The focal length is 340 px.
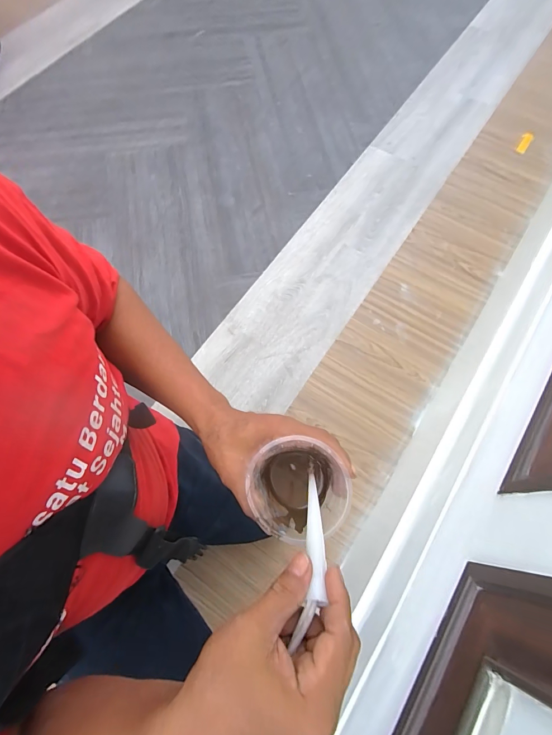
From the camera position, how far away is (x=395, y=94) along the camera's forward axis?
149.6 centimetres

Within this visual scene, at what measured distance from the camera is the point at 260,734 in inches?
6.86

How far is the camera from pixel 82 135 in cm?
127.7

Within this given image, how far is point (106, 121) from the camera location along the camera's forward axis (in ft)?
4.312

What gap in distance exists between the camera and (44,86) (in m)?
1.396

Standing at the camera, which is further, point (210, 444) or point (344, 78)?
point (344, 78)

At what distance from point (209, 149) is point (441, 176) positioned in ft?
2.645

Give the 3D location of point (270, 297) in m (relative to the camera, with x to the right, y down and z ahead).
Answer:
(-0.030, -0.200, 1.066)

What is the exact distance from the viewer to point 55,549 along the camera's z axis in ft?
0.711

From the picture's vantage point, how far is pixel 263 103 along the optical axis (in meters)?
1.440

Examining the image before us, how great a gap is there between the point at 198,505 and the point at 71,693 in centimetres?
29.1

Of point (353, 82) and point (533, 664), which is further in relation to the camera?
point (353, 82)

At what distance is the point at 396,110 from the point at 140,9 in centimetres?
125.1

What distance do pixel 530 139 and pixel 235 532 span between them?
1645 mm

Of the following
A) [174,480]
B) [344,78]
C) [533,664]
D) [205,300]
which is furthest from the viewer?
[344,78]

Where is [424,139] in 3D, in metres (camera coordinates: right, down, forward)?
(0.506, -0.791, 1.377)

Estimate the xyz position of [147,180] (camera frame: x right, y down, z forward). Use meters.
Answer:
(-0.448, -0.619, 1.179)

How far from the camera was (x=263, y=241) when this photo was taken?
3.807 feet

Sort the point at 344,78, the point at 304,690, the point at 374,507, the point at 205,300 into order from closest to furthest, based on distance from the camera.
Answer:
the point at 304,690 < the point at 374,507 < the point at 205,300 < the point at 344,78

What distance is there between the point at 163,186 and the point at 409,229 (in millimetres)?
850

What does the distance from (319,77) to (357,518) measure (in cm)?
162.0

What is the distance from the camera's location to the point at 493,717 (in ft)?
0.961

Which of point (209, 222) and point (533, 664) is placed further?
point (209, 222)
